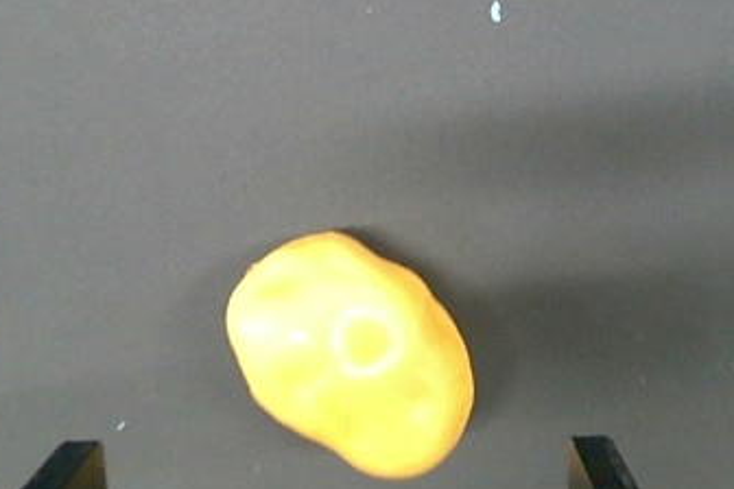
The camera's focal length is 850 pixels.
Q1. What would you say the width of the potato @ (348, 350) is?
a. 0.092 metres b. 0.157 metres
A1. a. 0.092 metres

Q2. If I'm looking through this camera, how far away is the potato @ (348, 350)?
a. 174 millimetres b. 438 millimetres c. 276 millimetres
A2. c. 276 millimetres

